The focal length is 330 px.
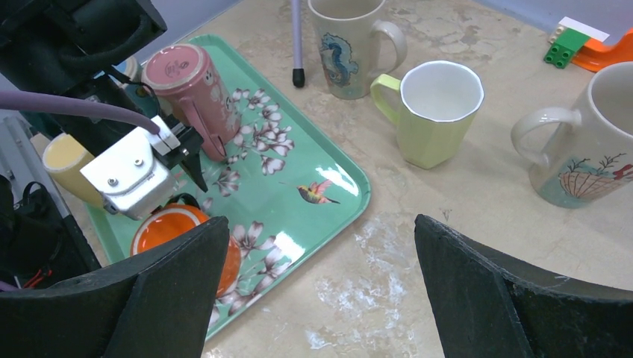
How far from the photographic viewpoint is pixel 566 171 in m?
0.324

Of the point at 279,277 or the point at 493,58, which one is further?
the point at 493,58

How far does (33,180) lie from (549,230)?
700mm

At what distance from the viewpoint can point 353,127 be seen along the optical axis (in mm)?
460

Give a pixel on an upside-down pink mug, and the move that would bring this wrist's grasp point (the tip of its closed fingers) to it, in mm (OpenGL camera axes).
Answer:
[195,83], offset (-145, 142, -225)

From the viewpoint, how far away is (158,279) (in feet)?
0.279

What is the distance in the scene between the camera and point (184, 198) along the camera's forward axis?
0.394 meters

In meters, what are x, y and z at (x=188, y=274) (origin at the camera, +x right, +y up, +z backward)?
(-0.043, -0.029, -0.104)

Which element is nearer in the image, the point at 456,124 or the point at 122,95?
the point at 122,95

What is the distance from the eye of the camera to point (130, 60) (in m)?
0.402

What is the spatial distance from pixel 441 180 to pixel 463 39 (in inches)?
10.45

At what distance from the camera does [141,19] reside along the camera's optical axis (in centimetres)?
23.6

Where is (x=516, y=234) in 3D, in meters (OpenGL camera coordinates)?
(0.219, -0.058, -0.363)

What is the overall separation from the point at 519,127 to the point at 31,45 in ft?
1.311

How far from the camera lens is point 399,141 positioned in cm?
39.3

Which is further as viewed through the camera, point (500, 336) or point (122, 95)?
point (122, 95)

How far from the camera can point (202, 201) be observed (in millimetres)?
427

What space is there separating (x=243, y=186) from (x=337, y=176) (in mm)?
125
